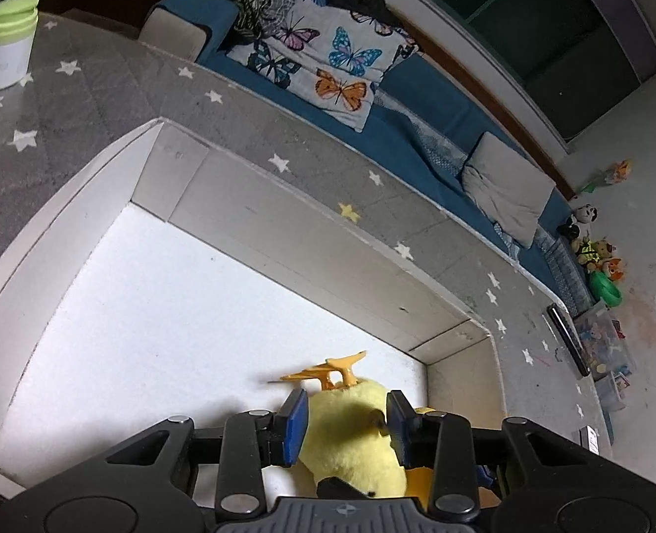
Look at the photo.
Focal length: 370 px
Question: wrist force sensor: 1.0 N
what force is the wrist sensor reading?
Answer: 1.0 N

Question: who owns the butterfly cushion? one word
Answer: Unknown

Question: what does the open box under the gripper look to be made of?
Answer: Cardboard, by the look of it

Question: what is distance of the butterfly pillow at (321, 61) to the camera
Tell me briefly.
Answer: About 1.241m.

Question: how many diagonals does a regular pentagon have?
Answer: A regular pentagon has five diagonals.

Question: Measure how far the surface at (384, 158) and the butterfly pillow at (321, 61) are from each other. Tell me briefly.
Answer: Straight line: 0.456m.

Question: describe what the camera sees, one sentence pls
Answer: A black gripper is over a yellow plush bird in an open white-bottomed box on a grey star-patterned surface, with a blue sofa and cushions behind.

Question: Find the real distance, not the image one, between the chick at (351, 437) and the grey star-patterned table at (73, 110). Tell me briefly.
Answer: Estimated: 0.311m.

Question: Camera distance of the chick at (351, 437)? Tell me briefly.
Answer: Roughly 0.146m from the viewpoint.

